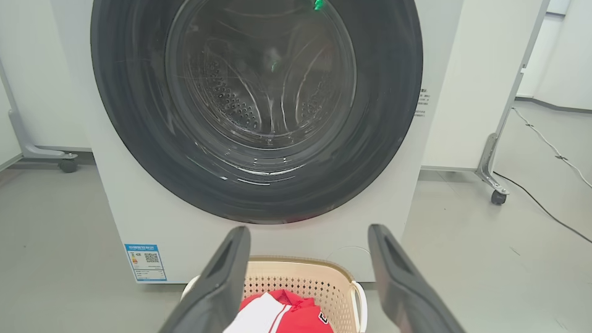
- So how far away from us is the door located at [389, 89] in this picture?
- 48.7 centimetres.
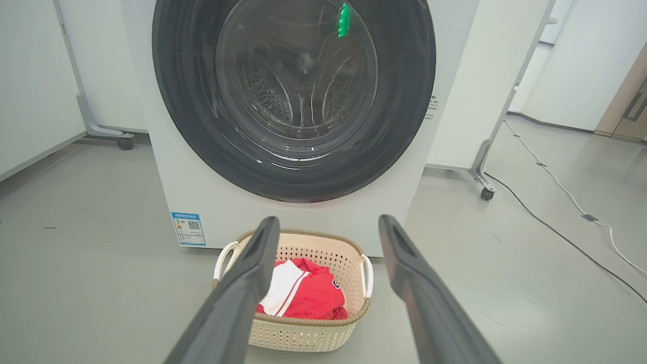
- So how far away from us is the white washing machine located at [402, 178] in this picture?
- 59.8 centimetres.
